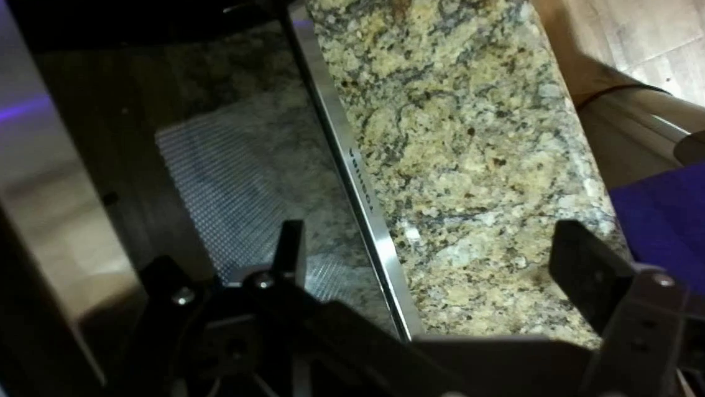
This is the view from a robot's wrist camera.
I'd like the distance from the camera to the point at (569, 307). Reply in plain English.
It's about 380mm away.
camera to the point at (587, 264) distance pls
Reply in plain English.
138mm, roughly.
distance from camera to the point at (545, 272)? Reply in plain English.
Maybe 374mm.
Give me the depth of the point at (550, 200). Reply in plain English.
Somewhere near 354mm.
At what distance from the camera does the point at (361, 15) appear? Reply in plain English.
Estimated at 335mm.
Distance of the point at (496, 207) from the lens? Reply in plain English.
Roughly 365mm.
